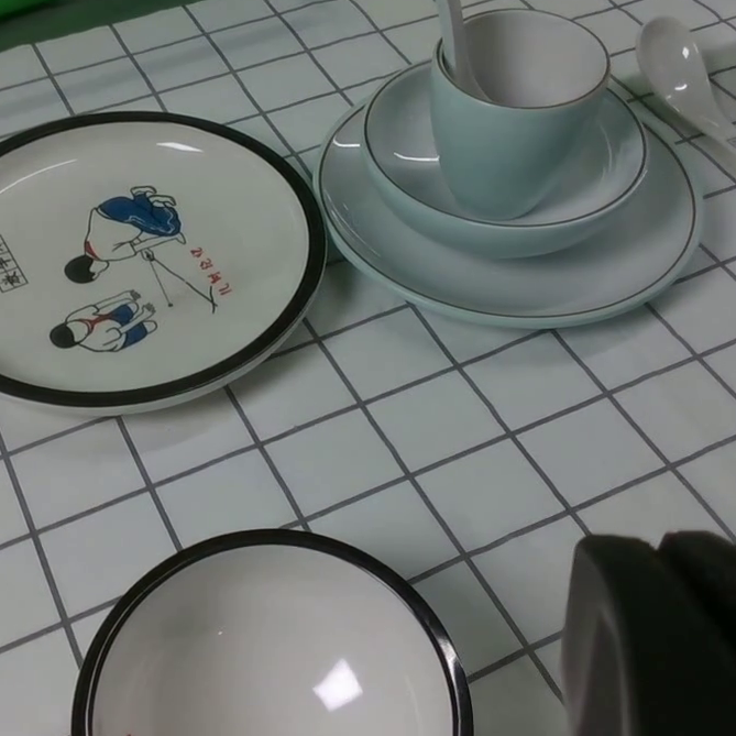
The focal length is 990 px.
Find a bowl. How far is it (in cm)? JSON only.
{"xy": [274, 639], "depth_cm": 32.8}
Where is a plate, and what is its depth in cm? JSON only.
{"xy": [112, 263], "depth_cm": 46.3}
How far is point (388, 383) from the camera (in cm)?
42.5
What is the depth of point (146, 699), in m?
0.31
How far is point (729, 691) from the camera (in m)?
0.09
